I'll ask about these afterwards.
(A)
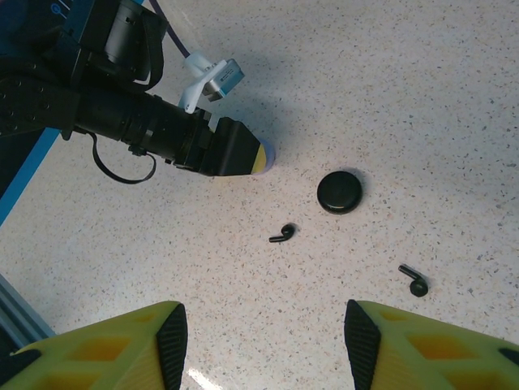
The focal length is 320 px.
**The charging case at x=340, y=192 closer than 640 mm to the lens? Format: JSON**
{"estimate": true}

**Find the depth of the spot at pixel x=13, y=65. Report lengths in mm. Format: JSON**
{"estimate_mm": 213}

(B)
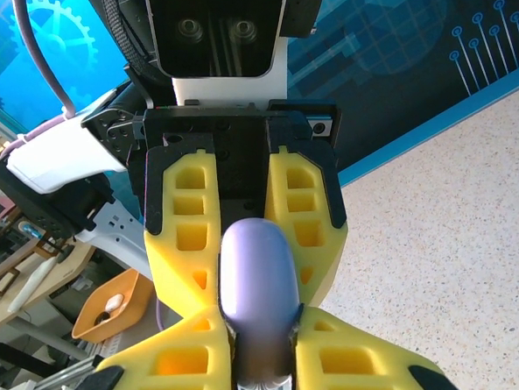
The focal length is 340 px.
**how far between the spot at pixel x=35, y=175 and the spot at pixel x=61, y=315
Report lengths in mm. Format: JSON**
{"estimate_mm": 3148}

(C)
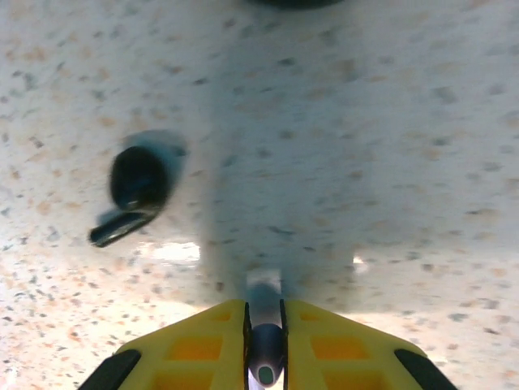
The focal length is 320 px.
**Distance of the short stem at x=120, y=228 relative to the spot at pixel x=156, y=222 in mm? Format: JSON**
{"estimate_mm": 10}

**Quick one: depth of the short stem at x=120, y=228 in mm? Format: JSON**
{"estimate_mm": 85}

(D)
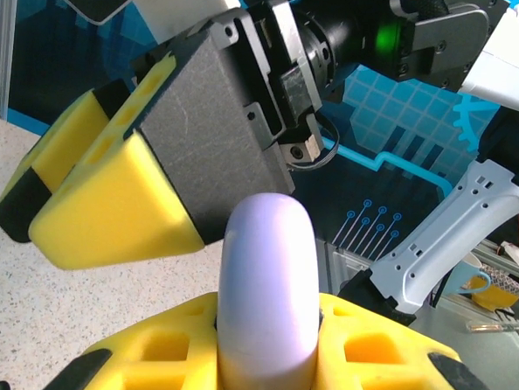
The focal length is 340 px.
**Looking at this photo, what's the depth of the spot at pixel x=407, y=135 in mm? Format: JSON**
{"estimate_mm": 658}

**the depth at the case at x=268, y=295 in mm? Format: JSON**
{"estimate_mm": 61}

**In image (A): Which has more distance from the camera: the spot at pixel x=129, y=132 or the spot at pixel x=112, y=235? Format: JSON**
{"estimate": "spot at pixel x=112, y=235"}

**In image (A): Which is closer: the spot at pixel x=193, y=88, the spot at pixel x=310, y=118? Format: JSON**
{"estimate": "spot at pixel x=193, y=88"}

